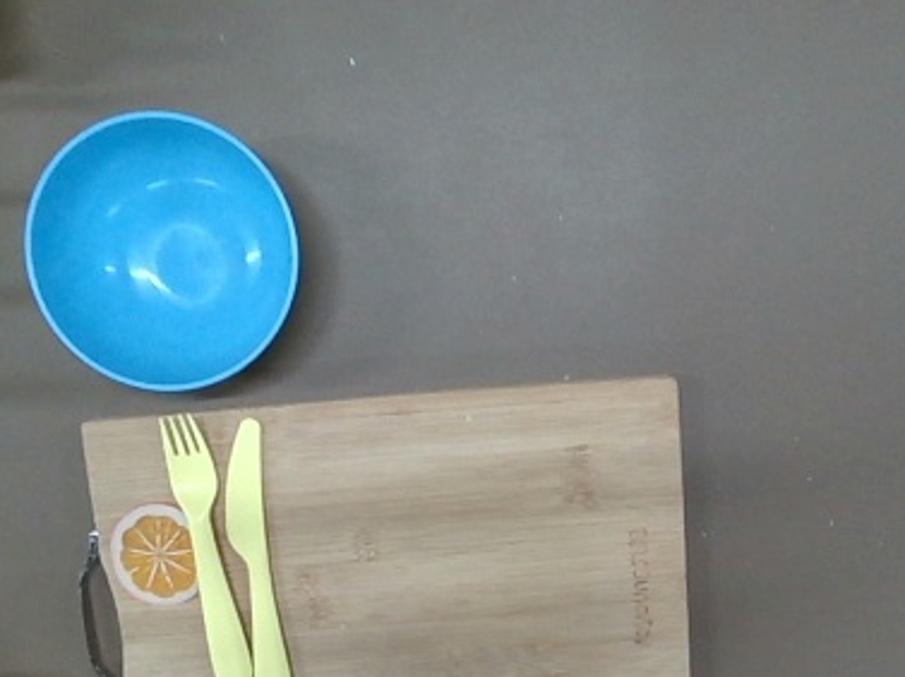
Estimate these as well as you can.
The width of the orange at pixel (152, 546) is 46 mm.
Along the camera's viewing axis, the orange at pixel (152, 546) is 520 mm out.
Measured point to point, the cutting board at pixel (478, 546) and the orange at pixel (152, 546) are 183 mm apart.
